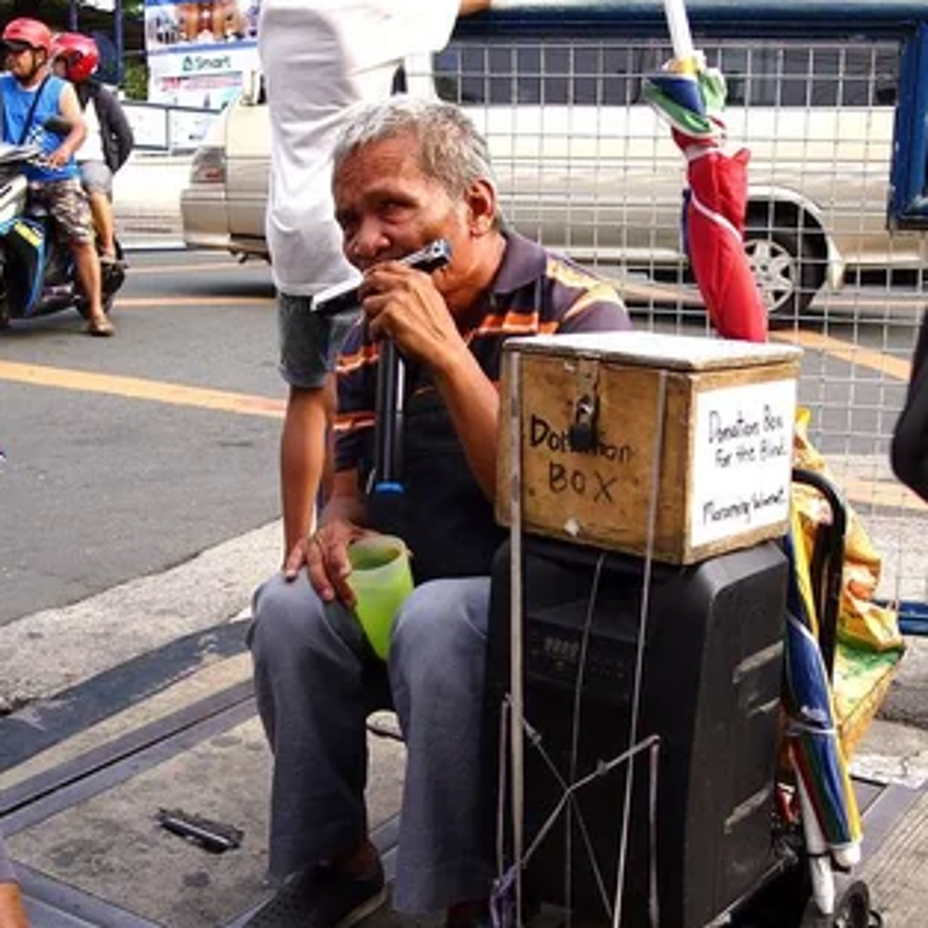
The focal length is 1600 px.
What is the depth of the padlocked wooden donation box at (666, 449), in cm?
200.6
